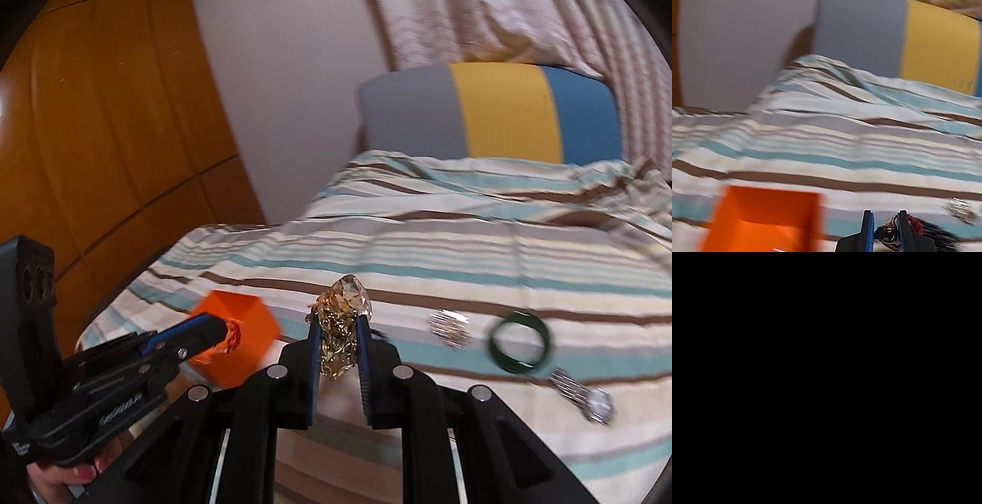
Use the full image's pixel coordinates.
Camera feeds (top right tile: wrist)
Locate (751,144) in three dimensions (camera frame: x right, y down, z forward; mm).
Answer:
(-124, 26, 371)

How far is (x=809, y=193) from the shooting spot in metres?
0.21

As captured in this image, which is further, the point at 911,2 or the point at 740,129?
the point at 911,2

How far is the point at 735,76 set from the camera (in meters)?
1.34

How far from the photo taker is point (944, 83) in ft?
3.06

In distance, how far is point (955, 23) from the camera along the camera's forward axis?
2.895 ft

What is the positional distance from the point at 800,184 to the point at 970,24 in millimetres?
1070

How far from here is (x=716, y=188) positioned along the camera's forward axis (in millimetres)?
286

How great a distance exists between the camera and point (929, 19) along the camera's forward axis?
2.891ft

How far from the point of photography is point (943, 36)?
2.907 feet

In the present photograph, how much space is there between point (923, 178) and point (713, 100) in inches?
56.73

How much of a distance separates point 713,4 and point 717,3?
0.03 meters

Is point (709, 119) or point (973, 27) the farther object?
point (973, 27)

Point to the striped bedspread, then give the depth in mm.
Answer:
(847, 134), 424 mm

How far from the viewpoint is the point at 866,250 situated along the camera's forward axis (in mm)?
81

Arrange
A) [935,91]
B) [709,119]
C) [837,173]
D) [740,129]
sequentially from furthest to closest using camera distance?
[935,91]
[709,119]
[740,129]
[837,173]

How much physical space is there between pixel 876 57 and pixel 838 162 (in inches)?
26.95

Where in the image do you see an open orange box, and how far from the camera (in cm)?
[760,237], 22.2 cm

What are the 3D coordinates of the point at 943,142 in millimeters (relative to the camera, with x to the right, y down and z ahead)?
(230, 29, 427)
